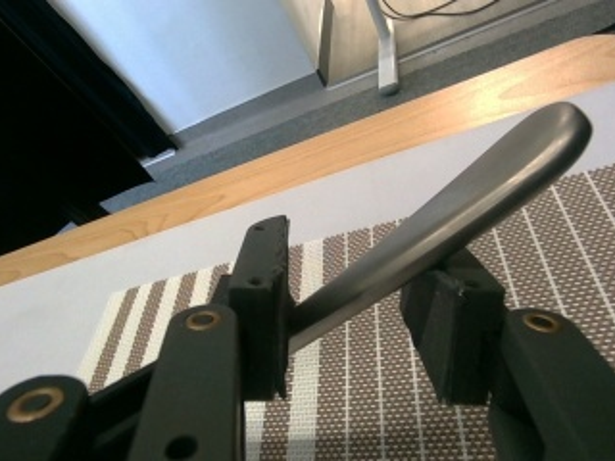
camera proximity the spot at (x=129, y=98) vs the spot at (x=496, y=329) = the spot at (x=496, y=329)
farther-by the spot at (x=116, y=110) vs the spot at (x=183, y=367) = 171.4 centimetres
the spot at (x=364, y=406) camera distance = 14.6 centimetres
the spot at (x=2, y=31)-the spot at (x=168, y=189) closer to camera = the spot at (x=2, y=31)
estimated 3D distance, the spot at (x=2, y=31) to the spot at (x=496, y=329) = 137.6 centimetres
